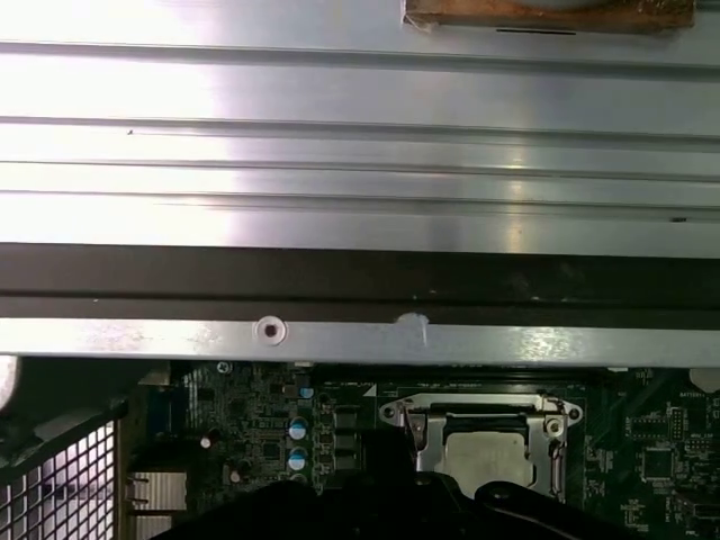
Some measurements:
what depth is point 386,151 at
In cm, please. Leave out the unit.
24.8
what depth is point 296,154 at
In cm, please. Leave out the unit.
24.6
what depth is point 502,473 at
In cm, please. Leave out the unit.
21.6
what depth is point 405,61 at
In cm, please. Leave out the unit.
24.5
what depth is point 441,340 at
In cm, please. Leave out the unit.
7.3
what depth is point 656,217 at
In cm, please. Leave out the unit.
25.5
